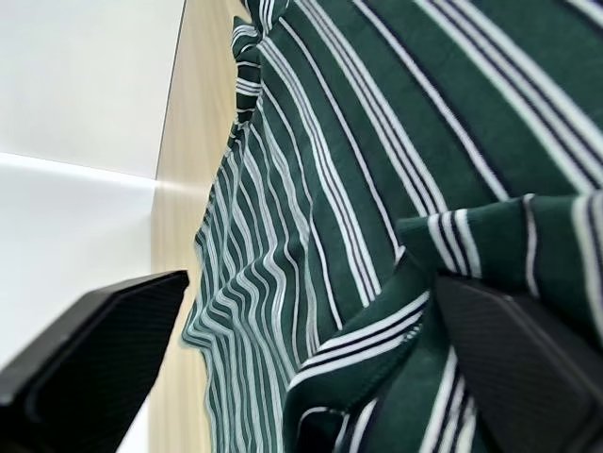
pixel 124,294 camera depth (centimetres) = 6.4
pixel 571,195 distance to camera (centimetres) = 6.5
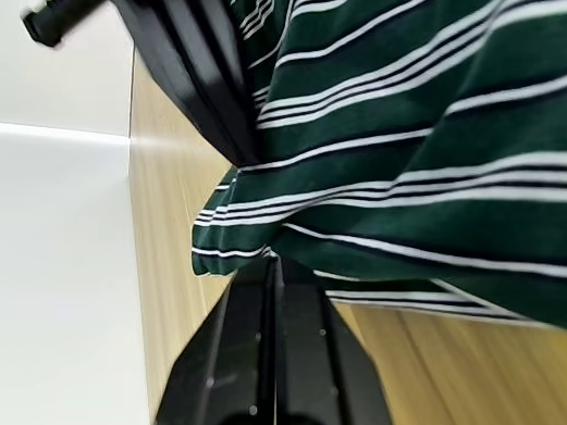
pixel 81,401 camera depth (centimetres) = 54.9
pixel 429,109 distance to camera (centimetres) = 10.0
